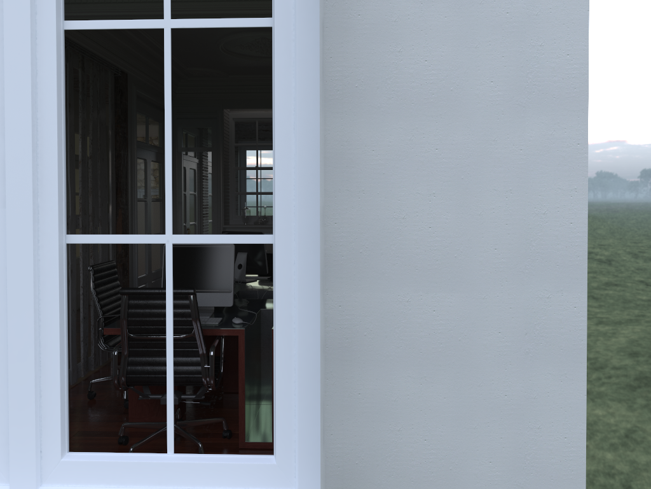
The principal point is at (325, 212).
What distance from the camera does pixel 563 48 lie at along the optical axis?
1.49 m

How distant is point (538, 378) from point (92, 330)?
4.38 m

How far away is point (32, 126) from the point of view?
1413 mm

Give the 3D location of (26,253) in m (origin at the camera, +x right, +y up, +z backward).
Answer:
(-0.75, -0.10, -1.42)

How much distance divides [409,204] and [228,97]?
19.1 ft

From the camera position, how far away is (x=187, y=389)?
4515 mm

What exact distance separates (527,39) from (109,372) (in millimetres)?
4630

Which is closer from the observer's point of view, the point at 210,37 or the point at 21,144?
the point at 21,144

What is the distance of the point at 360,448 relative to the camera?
5.02 feet

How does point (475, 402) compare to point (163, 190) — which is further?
point (163, 190)

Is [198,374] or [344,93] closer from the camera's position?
[344,93]

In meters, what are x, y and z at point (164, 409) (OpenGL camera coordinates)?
(-1.09, -1.33, -3.82)

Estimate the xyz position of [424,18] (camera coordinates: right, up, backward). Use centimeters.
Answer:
(27, 52, -150)

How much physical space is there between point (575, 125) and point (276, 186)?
2.65ft

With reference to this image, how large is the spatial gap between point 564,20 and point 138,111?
17.4ft

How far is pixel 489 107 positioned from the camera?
150cm

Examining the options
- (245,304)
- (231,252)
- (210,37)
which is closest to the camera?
(231,252)

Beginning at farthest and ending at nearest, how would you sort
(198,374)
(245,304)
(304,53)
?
(245,304) → (198,374) → (304,53)

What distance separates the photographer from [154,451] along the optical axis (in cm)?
339

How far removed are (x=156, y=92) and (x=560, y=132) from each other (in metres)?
5.75

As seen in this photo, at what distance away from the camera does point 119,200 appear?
18.0ft

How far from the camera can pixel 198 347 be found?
3.22 metres

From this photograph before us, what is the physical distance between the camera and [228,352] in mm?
4417
